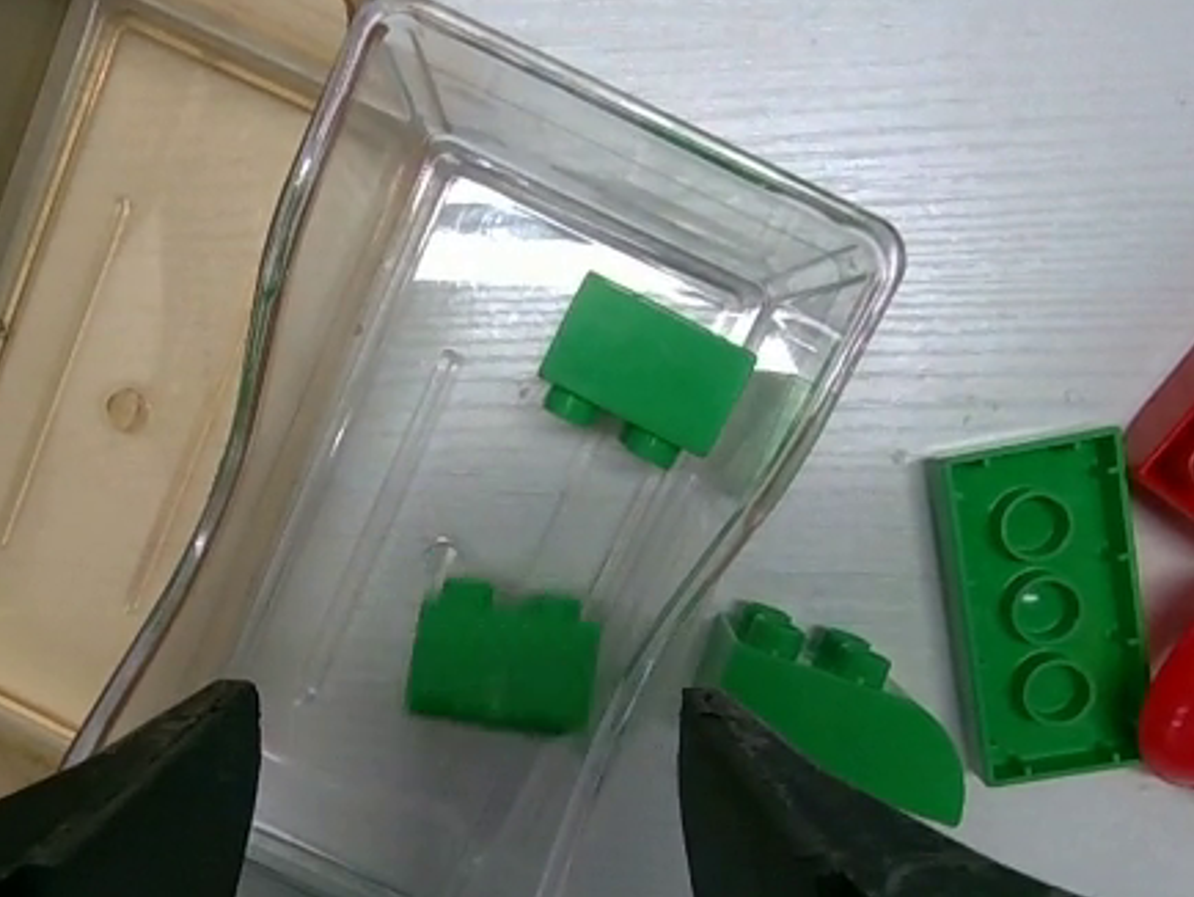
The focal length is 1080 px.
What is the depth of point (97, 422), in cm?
22.5
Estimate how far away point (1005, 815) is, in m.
0.217
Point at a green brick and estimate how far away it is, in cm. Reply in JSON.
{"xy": [1033, 515], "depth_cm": 20.1}
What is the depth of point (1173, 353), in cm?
20.1
